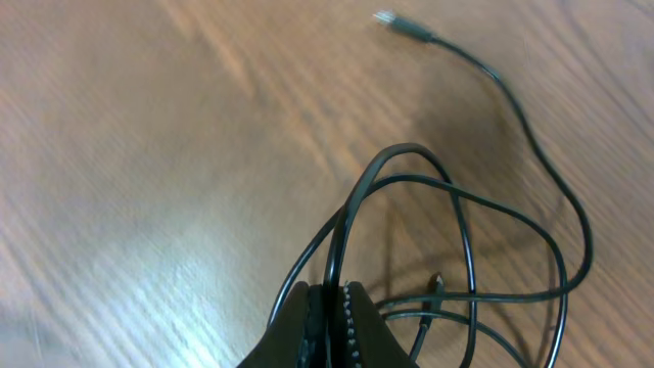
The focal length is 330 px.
depth excess of the spot at pixel <631, 72> over the spot at pixel <254, 292>: 5 centimeters
the spot at pixel <159, 116> depth from viewpoint: 22 centimeters
Euclidean distance the spot at pixel <577, 80> to the spot at pixel <134, 224>: 33 centimeters
viewer distance to the spot at pixel <134, 224>: 21 centimeters
distance between the spot at pixel <369, 237> and the spot at pixel <251, 98>: 12 centimeters
the spot at pixel <577, 80> depth: 25 centimeters
camera range to the spot at pixel <369, 237>: 22 centimeters
the spot at pixel <251, 98> depth from viewpoint: 23 centimeters
